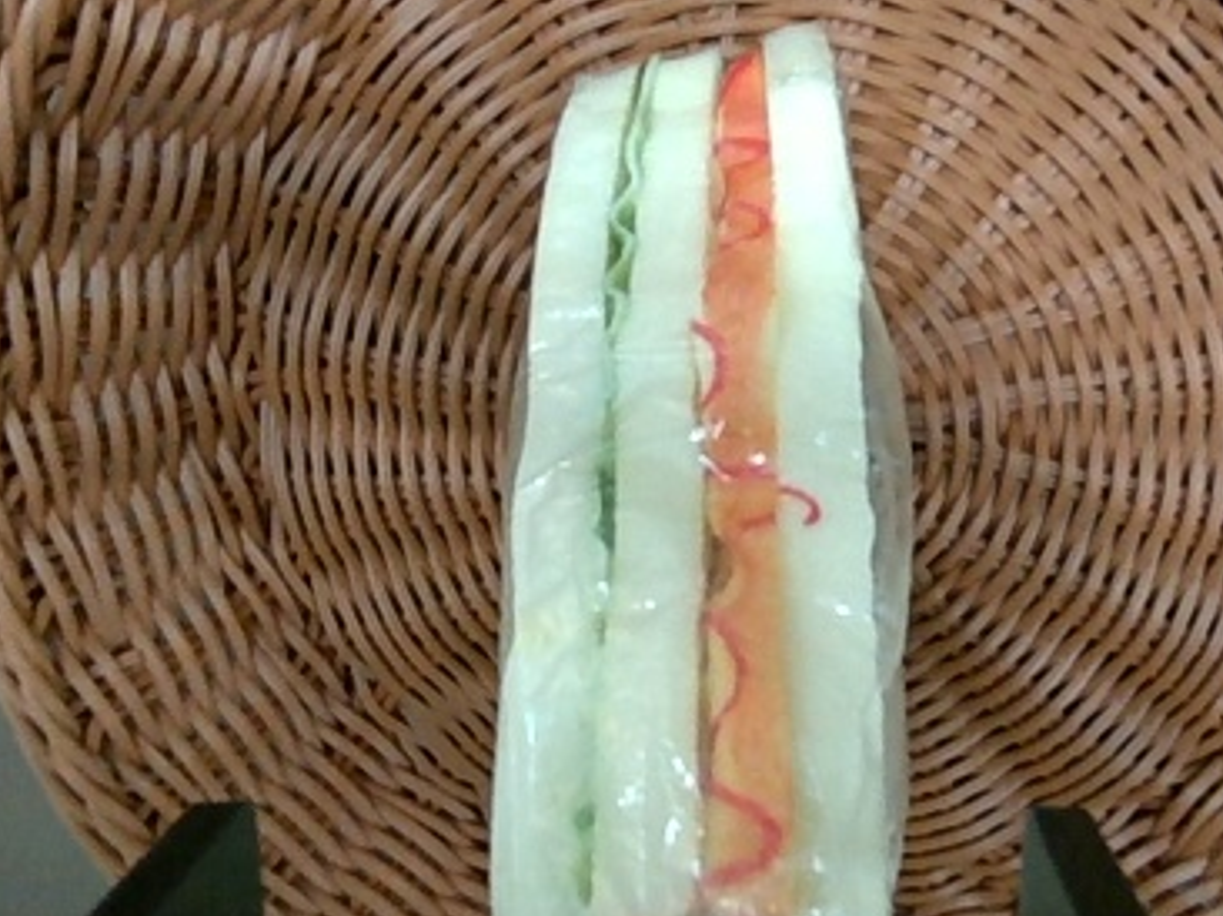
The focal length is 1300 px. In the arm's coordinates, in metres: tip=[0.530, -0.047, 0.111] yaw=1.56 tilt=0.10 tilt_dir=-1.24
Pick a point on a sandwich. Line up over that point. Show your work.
Sandwich: pixel (703, 596)
Where the gripper would land: (651, 827)
Offset right in the picture: about 0.006 m
Offset up in the picture: about 0.027 m
Picture right, in the arm's axes = (cos(yaw), sin(yaw)) = (cos(1.56), sin(1.56)) = (0.011, 1.000)
Picture up, in the arm's axes = (-sin(yaw), cos(yaw)) = (-1.000, 0.011)
Move = offset right * picture right + offset up * picture up = 0.006 * (0.011, 1.000) + 0.027 * (-1.000, 0.011) = (-0.027, 0.006) m
New position = tip + move = (0.530, -0.047) + (-0.027, 0.006) = (0.503, -0.041) m
Distance to move = sqrt((-0.027)^2 + 0.006^2) = 0.028 m
Lined up already (within 0.02 m)? 0.028 >= 0.02, so no
